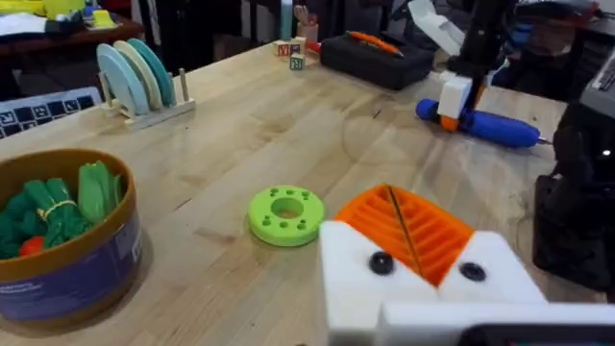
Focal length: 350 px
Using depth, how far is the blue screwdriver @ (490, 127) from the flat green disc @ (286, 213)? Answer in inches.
15.8
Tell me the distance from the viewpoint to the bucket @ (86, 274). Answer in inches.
10.2
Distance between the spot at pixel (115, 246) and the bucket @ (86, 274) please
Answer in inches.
1.0
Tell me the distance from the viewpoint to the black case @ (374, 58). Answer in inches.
31.0
